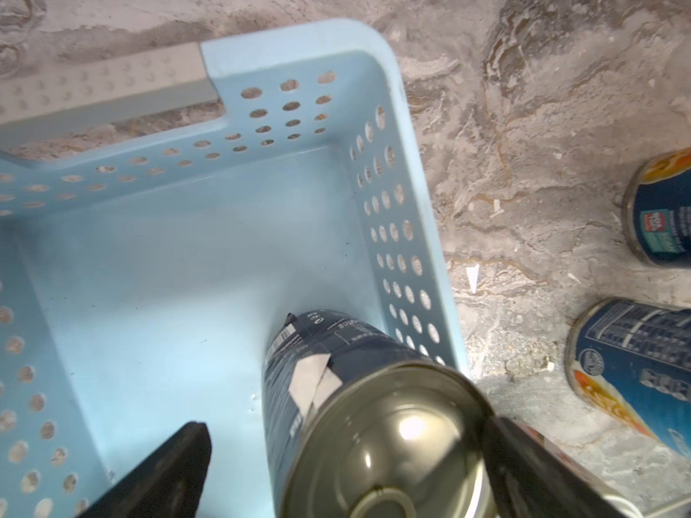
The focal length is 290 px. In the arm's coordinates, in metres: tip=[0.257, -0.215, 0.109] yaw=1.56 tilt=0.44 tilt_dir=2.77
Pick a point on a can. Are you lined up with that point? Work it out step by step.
Can: at (406, 430)
Where the gripper would land: (346, 429)
Gap right in the picture: about 0.016 m
Gap up in the picture: about 0.005 m
Picture right, in the arm's axes = (cos(yaw), sin(yaw)) = (cos(1.56), sin(1.56)) = (0.011, 1.000)
Picture up, in the arm's axes = (-sin(yaw), cos(yaw)) = (-1.000, 0.011)
Move = gap right * picture right + gap up * picture up = 0.016 * (0.011, 1.000) + 0.005 * (-1.000, 0.011) = (-0.005, 0.016) m
Target = tip + move = (0.257, -0.215) + (-0.005, 0.016) = (0.252, -0.199) m
Distance to move = sqrt((-0.005)^2 + 0.016^2) = 0.017 m
Lined up (within 0.02 m)? 0.017 < 0.02, so yes
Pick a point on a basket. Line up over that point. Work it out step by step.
Basket: at (387, 188)
Where the gripper would land: (346, 429)
Gap right in the picture: about 0.026 m
Gap up in the picture: about 0.080 m
Picture right, in the arm's axes = (cos(yaw), sin(yaw)) = (cos(1.56), sin(1.56)) = (0.011, 1.000)
Picture up, in the arm's axes = (-sin(yaw), cos(yaw)) = (-1.000, 0.011)
Move = gap right * picture right + gap up * picture up = 0.026 * (0.011, 1.000) + 0.080 * (-1.000, 0.011) = (-0.080, 0.027) m
Target = tip + move = (0.257, -0.215) + (-0.080, 0.027) = (0.177, -0.188) m
Distance to move = sqrt((-0.080)^2 + 0.027^2) = 0.084 m
Lined up before the move (within 0.02 m)? 0.084 >= 0.02, so no
